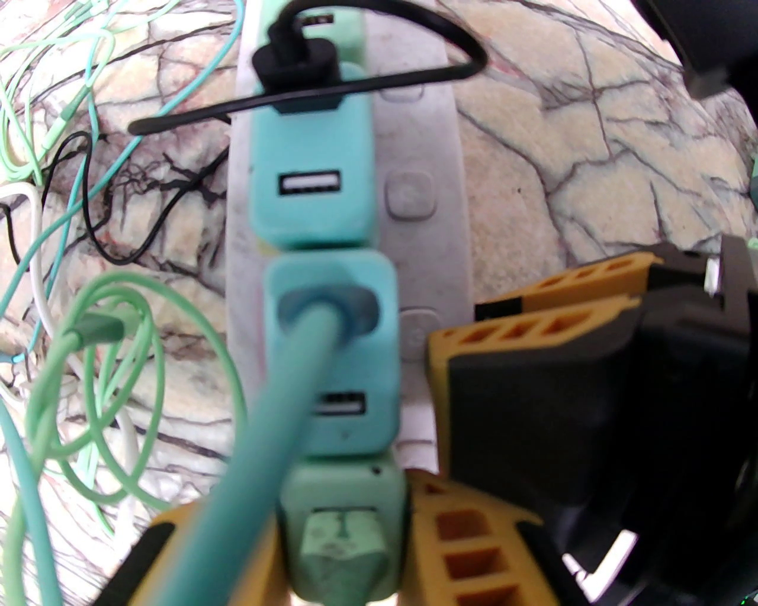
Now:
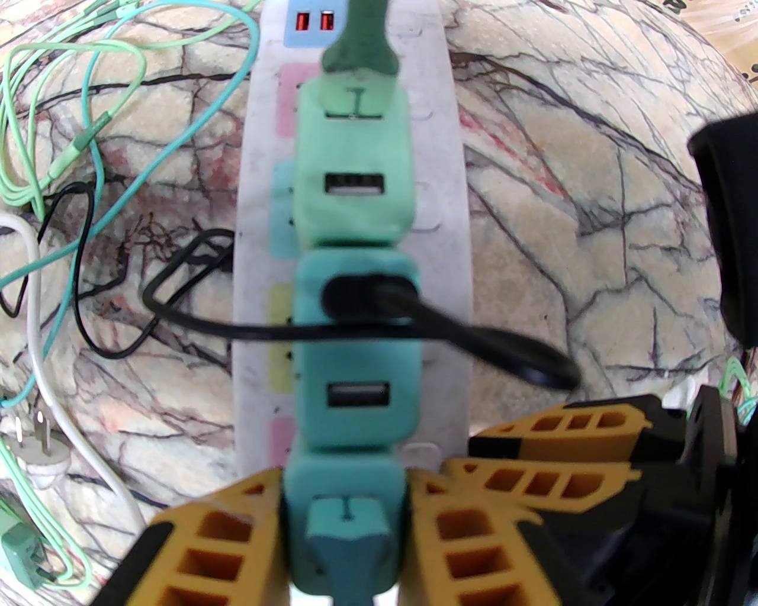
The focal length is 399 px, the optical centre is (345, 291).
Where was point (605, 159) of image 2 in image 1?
[562, 41]
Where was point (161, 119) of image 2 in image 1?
[134, 82]
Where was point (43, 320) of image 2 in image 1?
[45, 273]
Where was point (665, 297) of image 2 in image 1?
[661, 172]
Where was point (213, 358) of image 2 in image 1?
[186, 271]
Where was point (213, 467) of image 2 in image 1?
[193, 382]
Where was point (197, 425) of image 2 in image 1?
[176, 340]
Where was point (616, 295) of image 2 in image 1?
[600, 166]
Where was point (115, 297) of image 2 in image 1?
[102, 235]
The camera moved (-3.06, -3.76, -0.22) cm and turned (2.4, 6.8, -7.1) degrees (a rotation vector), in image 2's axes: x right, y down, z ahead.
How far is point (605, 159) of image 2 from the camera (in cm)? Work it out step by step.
In image 1: (562, 41)
Lens distortion: too large to triangulate
Depth by eye ≈ 16.5 cm
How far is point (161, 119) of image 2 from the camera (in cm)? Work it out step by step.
In image 1: (134, 82)
Lens distortion: too large to triangulate
Depth by eye ≈ 15.7 cm
